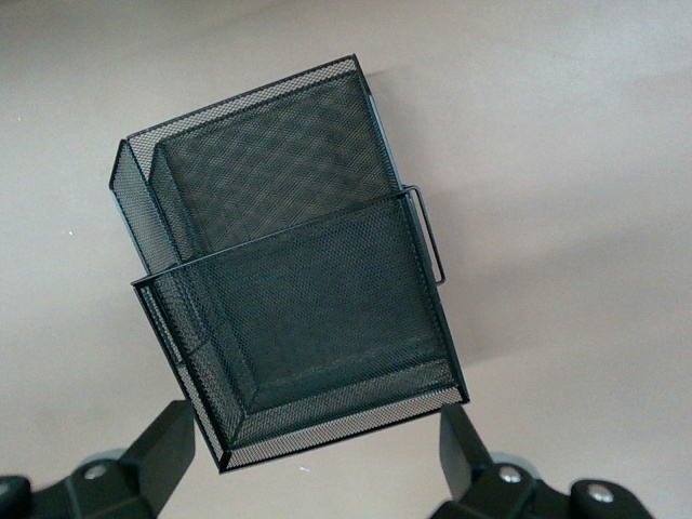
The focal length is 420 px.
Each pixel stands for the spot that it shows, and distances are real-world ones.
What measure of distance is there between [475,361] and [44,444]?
585 millimetres

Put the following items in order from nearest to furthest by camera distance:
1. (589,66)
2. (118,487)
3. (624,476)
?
(118,487)
(589,66)
(624,476)

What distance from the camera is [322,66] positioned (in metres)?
0.406

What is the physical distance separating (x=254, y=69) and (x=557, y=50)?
33.2cm

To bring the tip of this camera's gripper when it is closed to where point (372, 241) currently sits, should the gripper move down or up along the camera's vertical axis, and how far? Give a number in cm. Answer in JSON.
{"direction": "up", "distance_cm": 8.3}

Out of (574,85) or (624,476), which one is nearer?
(574,85)

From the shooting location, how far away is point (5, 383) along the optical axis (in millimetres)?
546

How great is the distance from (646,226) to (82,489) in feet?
1.874

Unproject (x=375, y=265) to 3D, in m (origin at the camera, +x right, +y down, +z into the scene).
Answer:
(0.032, 0.005, 0.495)

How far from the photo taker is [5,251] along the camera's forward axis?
51.0 centimetres

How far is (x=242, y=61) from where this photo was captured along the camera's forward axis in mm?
461

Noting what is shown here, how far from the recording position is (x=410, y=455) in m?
0.550

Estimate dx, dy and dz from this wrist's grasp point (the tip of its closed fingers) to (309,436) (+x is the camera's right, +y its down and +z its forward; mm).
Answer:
(-27, 109, 237)

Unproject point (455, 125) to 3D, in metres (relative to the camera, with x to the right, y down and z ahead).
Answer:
(0.120, -0.152, 0.469)

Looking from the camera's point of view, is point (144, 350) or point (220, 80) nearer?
point (220, 80)

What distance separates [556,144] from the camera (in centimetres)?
46.9

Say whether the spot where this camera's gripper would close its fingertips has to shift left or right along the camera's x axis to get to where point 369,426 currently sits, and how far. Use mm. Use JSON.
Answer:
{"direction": "right", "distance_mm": 30}

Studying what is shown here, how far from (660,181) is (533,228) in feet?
0.493

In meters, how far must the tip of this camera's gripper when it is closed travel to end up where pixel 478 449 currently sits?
0.067

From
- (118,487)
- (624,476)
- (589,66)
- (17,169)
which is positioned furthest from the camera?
(624,476)

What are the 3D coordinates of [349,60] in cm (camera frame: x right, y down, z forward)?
(0.1, -18.9, 39.1)

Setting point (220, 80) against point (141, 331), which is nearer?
point (220, 80)

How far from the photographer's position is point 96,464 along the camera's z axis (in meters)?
0.107

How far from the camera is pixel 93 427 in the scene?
1.823 ft

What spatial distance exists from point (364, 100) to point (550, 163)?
22.3 cm

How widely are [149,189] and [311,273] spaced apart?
0.642 feet

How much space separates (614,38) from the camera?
44.6 cm
